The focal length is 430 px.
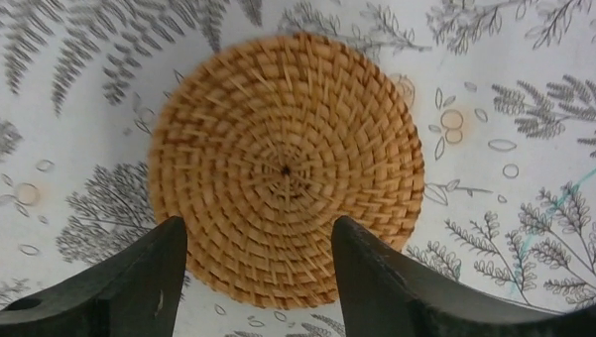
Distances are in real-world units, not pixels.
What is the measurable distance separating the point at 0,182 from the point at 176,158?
0.071 m

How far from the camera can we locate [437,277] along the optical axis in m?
0.094

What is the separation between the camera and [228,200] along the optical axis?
0.542 feet

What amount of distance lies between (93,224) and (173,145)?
0.046 meters

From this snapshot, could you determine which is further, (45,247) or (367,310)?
(45,247)

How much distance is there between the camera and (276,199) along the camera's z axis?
16.7 cm

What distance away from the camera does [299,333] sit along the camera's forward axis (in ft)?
0.580

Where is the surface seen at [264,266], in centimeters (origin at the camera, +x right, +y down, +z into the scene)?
(-1.4, 3.9, 16.9)

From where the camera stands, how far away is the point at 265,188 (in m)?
0.167

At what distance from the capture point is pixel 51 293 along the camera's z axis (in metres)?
0.078

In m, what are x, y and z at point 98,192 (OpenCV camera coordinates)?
(-0.079, 0.010, 0.163)

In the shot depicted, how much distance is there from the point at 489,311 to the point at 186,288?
13.0 centimetres

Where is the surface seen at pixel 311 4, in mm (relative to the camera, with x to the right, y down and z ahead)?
(5, -63, 166)

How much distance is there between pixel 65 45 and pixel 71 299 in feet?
0.394

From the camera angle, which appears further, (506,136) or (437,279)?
(506,136)

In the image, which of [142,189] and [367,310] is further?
[142,189]

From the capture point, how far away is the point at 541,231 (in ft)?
0.602

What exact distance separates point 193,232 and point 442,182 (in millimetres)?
101

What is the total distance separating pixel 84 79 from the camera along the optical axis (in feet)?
0.521

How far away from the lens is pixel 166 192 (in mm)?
162

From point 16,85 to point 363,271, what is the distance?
0.479 ft
